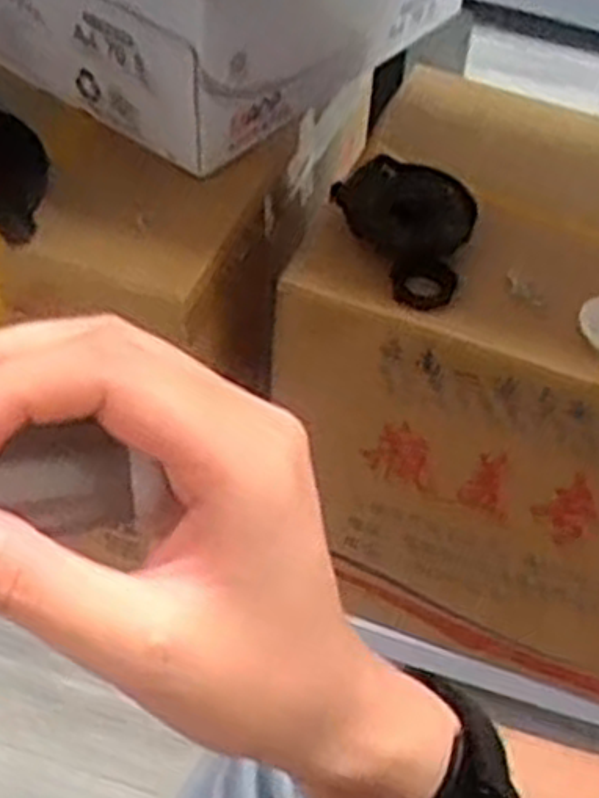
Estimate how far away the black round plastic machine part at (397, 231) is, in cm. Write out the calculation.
Endpoints: (363, 163), (451, 300)
True size ≈ 14.1 cm
Apparent size = √((451 − 363)² + (300 − 163)²) = 163 px
Focal length ≈ 1080 px
Distance = focal length × true size ÷ apparent size = 1080 × 14.1 ÷ 163 = 93.4 cm
